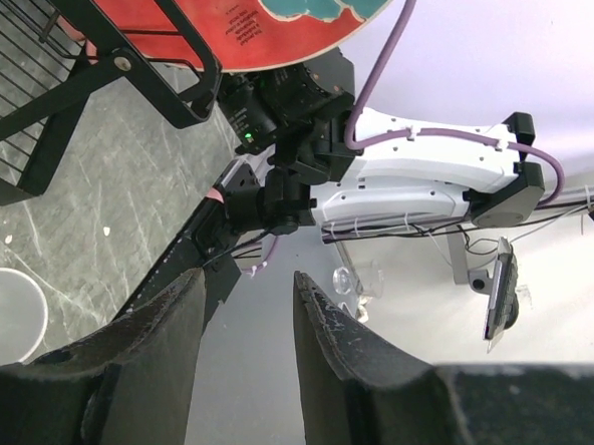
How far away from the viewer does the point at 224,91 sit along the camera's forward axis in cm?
39.1

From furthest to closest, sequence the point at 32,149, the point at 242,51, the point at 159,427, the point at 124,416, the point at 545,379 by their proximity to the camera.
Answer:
1. the point at 32,149
2. the point at 242,51
3. the point at 159,427
4. the point at 124,416
5. the point at 545,379

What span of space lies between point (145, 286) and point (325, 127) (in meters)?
0.276

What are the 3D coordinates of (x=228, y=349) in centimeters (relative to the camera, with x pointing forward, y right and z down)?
(61.3, -9.9, 18.2)

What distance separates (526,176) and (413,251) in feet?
2.050

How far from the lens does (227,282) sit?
2.075 feet

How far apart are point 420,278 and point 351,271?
178 millimetres

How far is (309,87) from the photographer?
37.2 cm

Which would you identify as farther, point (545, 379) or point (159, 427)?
point (159, 427)

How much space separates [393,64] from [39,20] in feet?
1.794

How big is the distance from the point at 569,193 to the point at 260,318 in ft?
1.899

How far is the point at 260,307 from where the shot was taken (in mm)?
705

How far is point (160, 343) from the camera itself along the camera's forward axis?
0.279 ft

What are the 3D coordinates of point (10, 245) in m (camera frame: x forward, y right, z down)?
(0.363, -0.254, 0.020)

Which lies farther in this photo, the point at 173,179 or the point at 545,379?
the point at 173,179

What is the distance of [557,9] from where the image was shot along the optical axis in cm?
67.0

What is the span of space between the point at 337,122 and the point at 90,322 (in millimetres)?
316

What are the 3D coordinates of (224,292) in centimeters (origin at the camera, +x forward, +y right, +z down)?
(62.3, -10.7, 10.1)

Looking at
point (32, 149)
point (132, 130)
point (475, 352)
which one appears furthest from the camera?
point (475, 352)

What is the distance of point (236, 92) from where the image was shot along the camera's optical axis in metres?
0.386

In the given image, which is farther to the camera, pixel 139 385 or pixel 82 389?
pixel 139 385

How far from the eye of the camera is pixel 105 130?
476 mm

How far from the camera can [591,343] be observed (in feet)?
4.007
